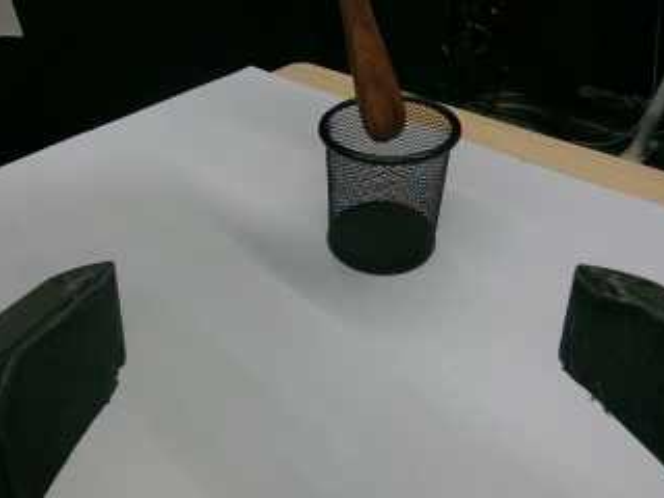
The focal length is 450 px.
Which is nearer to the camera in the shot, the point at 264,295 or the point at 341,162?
the point at 341,162

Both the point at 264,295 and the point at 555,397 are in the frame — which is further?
the point at 264,295

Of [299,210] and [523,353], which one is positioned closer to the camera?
[523,353]

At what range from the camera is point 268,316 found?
30.0 centimetres

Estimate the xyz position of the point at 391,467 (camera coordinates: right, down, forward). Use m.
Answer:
(0.029, 0.110, 0.228)

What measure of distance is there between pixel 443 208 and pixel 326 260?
0.12 metres

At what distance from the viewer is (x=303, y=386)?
0.860 ft

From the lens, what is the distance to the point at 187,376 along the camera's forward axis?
10.50 inches

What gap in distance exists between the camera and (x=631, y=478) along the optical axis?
0.740 feet

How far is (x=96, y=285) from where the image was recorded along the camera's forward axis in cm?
7.3

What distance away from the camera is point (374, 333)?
29.0 cm

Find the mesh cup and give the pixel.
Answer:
(391, 187)

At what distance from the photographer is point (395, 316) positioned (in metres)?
0.30

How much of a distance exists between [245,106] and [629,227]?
0.41 m

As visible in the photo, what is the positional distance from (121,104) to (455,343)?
0.80 m

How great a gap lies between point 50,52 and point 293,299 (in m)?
0.69

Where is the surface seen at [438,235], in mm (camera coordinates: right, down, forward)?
(83, -11, 360)

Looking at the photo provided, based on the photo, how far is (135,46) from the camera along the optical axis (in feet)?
2.67
